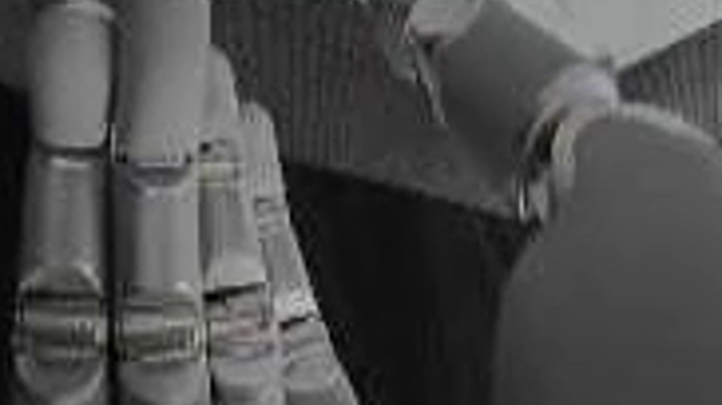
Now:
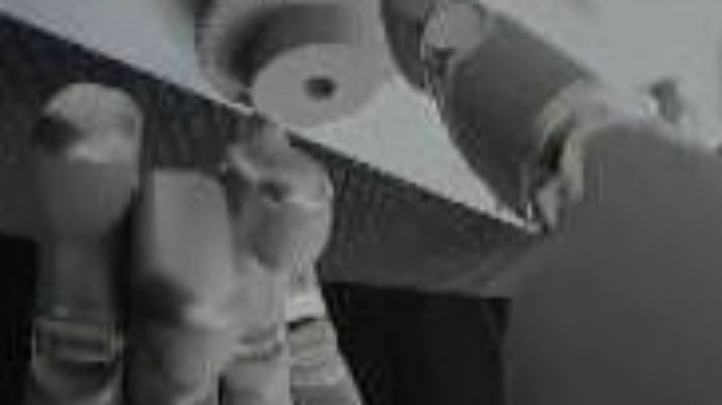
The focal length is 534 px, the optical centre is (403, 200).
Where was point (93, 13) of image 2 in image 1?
out of view
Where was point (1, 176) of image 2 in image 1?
out of view
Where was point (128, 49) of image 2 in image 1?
out of view
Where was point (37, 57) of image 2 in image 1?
out of view
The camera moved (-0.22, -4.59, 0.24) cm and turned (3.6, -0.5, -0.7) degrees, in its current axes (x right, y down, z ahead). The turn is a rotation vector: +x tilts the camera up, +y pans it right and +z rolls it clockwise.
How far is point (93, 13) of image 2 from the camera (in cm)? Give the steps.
Same point in image 1: out of view, so can't triangulate
Depth by eye ~ 12.3 cm
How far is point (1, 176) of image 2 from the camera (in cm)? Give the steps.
Same point in image 1: out of view, so can't triangulate
Depth by eye ~ 17.9 cm
